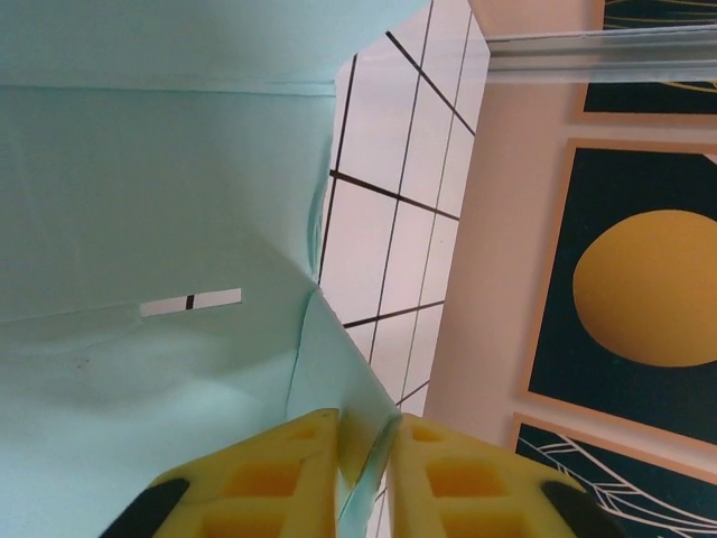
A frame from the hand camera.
Question: Which is nearer to us in this shot, the paper box located at column 157, row 225 or pixel column 28, row 161?
[A] the paper box located at column 157, row 225
[B] pixel column 28, row 161
Answer: B

Question: I want to know how far the paper box located at column 157, row 225 is from pixel column 164, row 447.
[A] 83 mm
[B] 157 mm
Answer: A

Question: Quick one: depth of pixel column 164, row 447?
[A] 324 mm
[B] 637 mm
[C] 165 mm
[D] 84 mm
Answer: C

Question: What distance separates pixel column 16, row 185 from the camera?
[A] 121 mm
[B] 238 mm
Answer: A

Question: Calculate the distance from pixel column 169, row 163 to pixel column 68, row 291.
[A] 55 mm
[B] 80 mm
Answer: A

Question: Camera distance of pixel column 169, row 163?
[A] 157 mm
[B] 249 mm
Answer: A

Question: What depth does the camera see pixel column 84, row 368 at?
[A] 138 mm
[B] 69 mm
Answer: A

